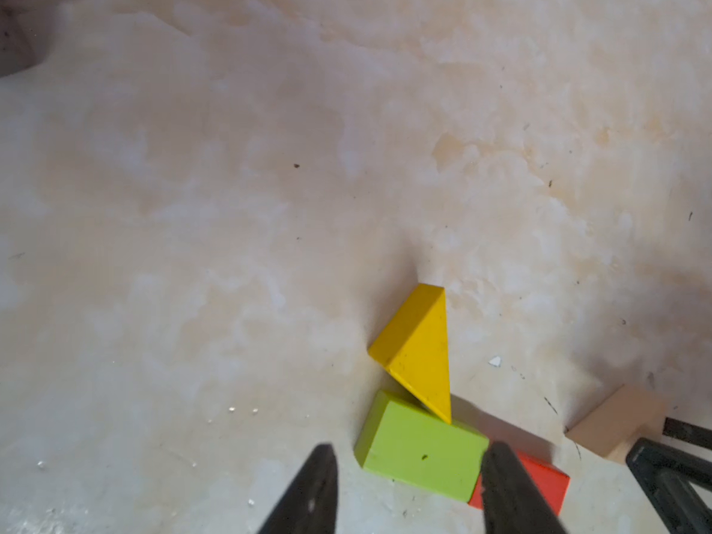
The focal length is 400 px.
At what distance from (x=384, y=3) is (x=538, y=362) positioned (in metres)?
0.20

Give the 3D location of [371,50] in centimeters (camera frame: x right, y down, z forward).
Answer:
(0.8, -9.9, 19.2)

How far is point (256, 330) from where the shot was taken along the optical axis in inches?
7.24

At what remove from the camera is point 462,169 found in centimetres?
20.8

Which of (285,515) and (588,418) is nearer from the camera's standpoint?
(285,515)

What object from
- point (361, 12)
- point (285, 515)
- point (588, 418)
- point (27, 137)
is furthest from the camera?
point (588, 418)

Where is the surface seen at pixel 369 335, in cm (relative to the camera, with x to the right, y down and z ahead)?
(0.8, 3.0, 19.8)

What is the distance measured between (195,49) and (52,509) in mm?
171

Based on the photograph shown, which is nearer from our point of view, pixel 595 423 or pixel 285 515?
pixel 285 515

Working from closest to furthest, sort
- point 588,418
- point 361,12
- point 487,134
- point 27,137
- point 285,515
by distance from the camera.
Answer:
1. point 285,515
2. point 27,137
3. point 361,12
4. point 487,134
5. point 588,418

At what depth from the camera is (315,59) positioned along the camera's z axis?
185 mm

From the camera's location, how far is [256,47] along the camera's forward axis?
0.18 metres

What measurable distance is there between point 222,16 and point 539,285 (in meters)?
0.20

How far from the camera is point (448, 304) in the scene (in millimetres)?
209

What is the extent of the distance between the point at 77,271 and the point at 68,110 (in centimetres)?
5.6

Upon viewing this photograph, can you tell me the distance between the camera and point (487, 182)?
0.21 meters

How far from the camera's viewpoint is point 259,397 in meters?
0.19

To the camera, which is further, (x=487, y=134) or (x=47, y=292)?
(x=487, y=134)

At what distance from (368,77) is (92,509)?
7.85 inches

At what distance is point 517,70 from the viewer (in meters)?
0.21

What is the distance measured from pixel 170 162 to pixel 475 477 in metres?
0.19

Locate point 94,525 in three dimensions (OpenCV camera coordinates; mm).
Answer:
(-95, 89, 171)

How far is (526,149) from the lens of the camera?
0.22 m
